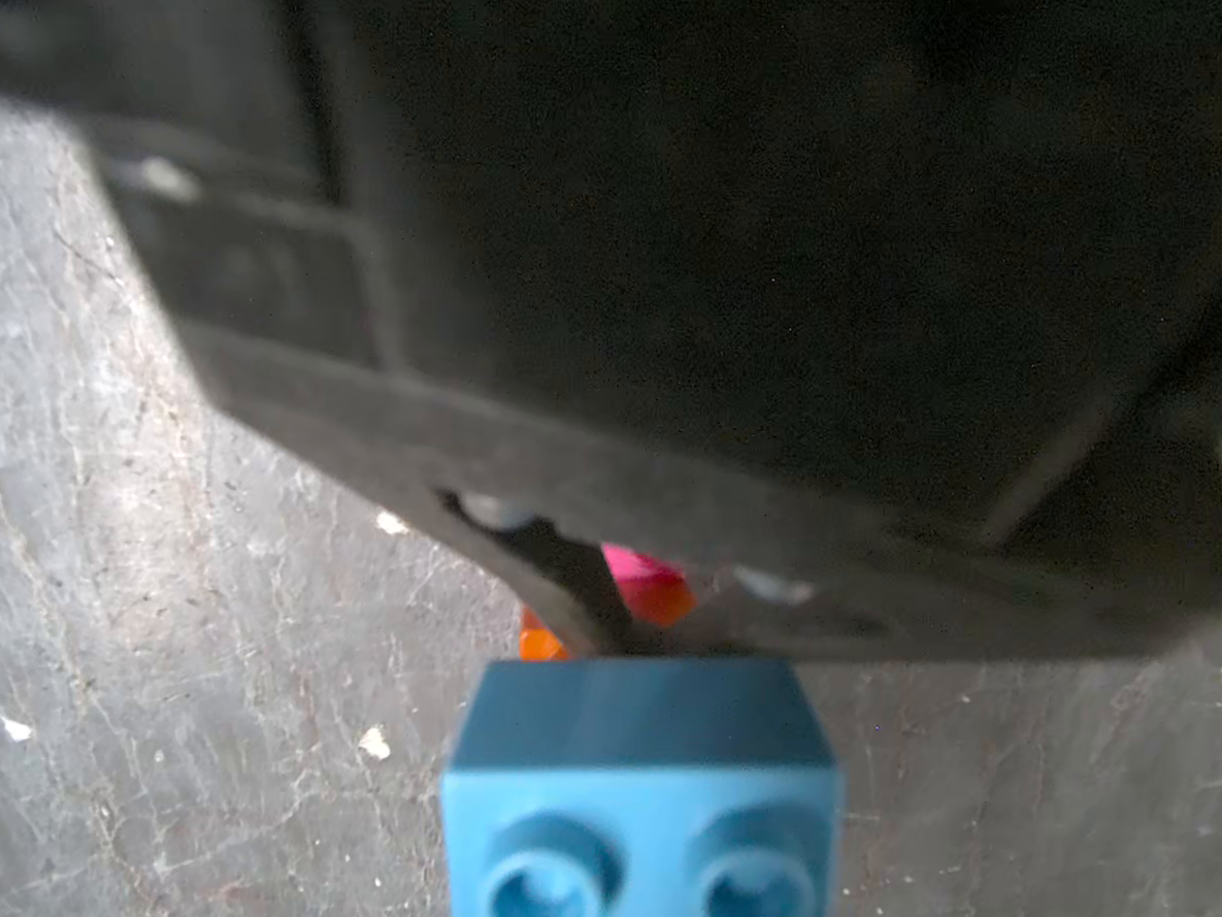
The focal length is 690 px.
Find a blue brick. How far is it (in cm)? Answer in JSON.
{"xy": [637, 783], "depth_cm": 5.9}
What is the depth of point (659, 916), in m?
0.060
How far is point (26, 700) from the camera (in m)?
0.144
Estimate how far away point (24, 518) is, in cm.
13.4
